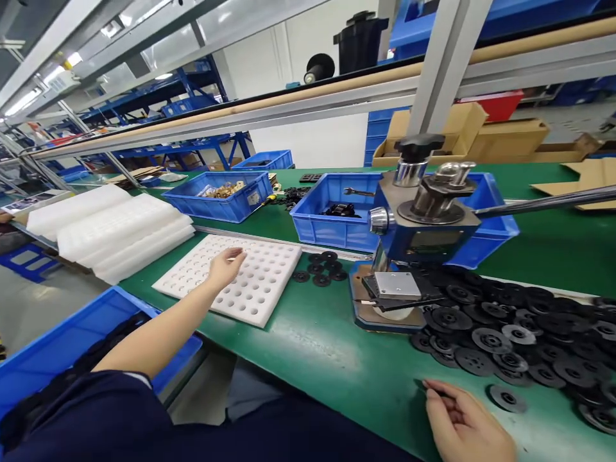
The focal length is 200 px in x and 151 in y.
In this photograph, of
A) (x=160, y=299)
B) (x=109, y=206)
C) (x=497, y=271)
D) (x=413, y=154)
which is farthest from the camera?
(x=497, y=271)

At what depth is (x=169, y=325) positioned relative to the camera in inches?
11.95

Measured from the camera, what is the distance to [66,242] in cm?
43.1

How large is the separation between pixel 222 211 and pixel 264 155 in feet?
2.923

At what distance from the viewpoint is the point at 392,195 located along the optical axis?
26.4cm

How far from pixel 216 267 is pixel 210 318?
0.163m

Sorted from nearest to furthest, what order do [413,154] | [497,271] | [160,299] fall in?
[413,154], [160,299], [497,271]

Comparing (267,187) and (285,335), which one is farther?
(267,187)

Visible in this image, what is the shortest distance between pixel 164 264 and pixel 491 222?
0.868 meters

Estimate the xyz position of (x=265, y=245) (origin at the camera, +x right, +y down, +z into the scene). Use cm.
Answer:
(-12.8, 5.8, 58.4)

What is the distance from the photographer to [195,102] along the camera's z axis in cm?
158.1

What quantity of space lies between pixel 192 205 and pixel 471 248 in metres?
0.866

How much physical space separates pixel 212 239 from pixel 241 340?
39.2 centimetres

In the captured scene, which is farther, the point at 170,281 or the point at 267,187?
the point at 267,187

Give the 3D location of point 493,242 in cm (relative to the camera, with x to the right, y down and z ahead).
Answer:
(33.4, 2.9, 44.8)

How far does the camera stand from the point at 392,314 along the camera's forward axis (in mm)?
391

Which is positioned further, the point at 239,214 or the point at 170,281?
the point at 239,214

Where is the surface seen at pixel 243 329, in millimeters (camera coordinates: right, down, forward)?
(-141, 286, 418)

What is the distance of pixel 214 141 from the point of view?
183.5 cm

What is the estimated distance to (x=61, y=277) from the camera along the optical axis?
1087 mm

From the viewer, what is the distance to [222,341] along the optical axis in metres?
0.400

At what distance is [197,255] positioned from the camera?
569 mm

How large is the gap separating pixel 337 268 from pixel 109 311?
667 millimetres
